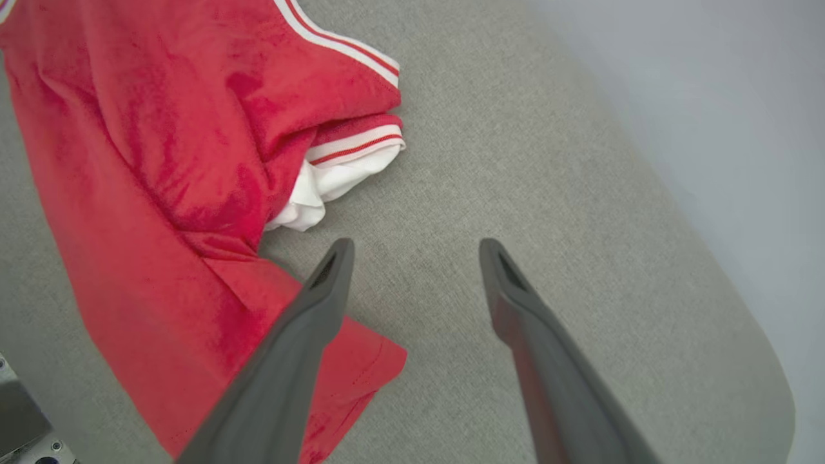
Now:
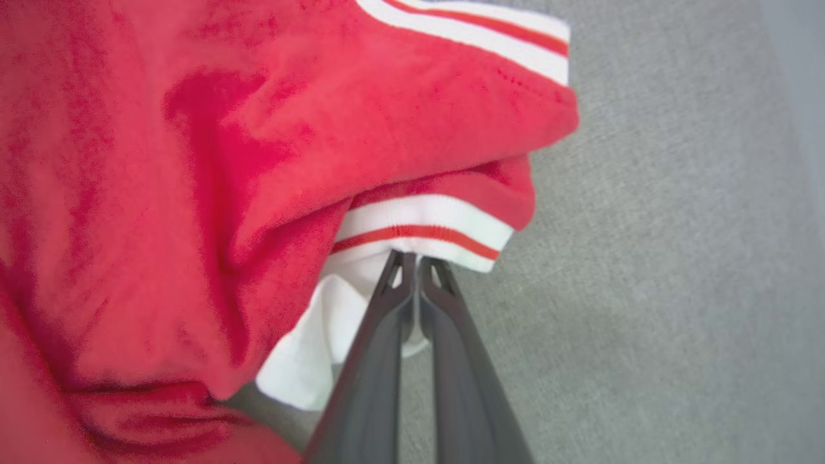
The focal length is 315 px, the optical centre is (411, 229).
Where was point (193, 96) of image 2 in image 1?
[230, 82]
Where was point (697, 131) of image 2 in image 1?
[507, 78]
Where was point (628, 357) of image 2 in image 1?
[507, 204]
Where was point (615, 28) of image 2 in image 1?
[444, 34]
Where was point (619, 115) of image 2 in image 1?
[458, 75]
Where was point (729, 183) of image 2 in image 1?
[538, 102]
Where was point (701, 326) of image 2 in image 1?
[549, 183]
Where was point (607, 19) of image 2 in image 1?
[438, 30]
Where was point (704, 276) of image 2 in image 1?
[540, 153]
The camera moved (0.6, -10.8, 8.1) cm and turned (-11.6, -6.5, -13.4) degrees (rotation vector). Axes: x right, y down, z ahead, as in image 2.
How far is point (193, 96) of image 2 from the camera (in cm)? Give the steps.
Match in image 1: (230, 82)
Lens distortion: small
With the camera's turn undone = (230, 82) rotated by (11.6, 6.5, 13.4) degrees = (302, -33)
Shift in y = -33 - 96 = -129 px
Pixels from centre = -33 - 229 = -262 px
Depth = (focal length × move down - pixels from centre × move ahead) / shift = (315 × (-10.8) - (-262) × 8.1) / (-129) = (-3402 - (-2122.2)) / (-129) = -1279.8 / (-129) = 9.9 cm
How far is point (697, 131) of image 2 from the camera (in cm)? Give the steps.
Match in image 1: (507, 78)
Lens distortion: too large to triangulate
Depth by eye ≈ 14.9 cm
